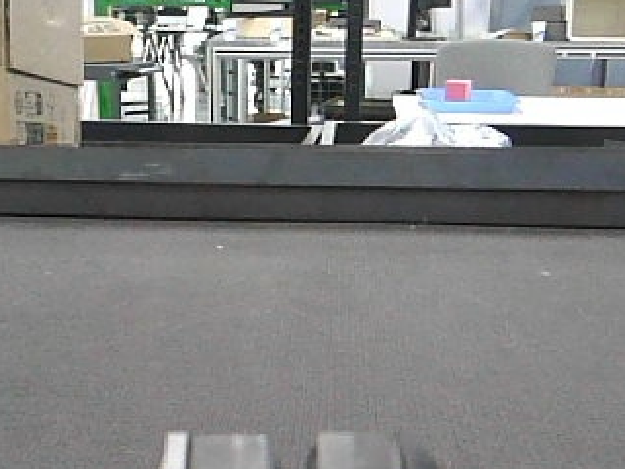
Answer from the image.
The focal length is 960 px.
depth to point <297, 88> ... 202.8 cm
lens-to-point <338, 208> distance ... 101.6 cm
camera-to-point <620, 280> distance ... 80.9 cm
